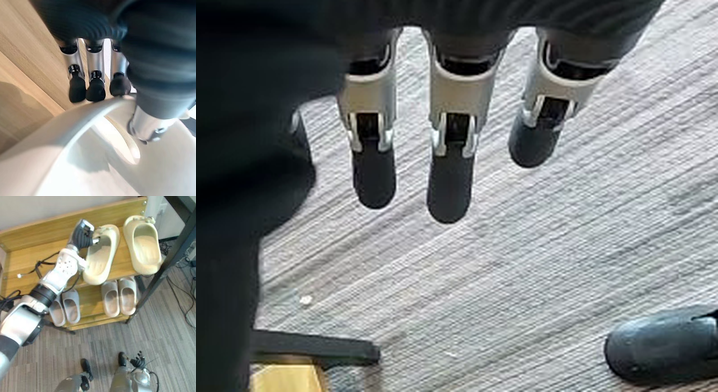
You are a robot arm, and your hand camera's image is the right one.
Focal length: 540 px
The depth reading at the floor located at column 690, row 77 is 59.4 cm.
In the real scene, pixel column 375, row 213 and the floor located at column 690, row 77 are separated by 38.4 cm, point to point.
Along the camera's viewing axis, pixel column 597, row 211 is 59.0 cm out.
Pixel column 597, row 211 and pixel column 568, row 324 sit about 12.2 cm from each other.
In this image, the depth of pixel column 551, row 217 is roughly 60.4 cm.
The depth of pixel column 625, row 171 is 59.0 cm.
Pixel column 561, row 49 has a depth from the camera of 10.3 cm.
